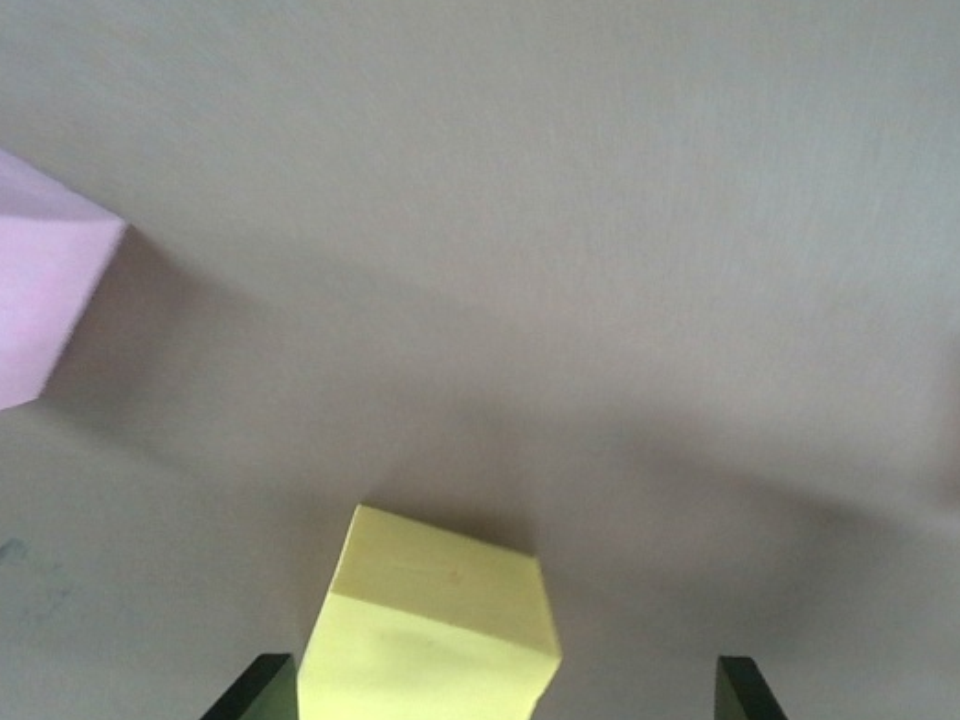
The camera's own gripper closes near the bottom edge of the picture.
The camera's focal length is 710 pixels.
the yellow block located at (432, 654) along-axis offset from the fingertips = 1.1cm
the yellow block located at (432, 654) side relative to gripper (left/right) = left
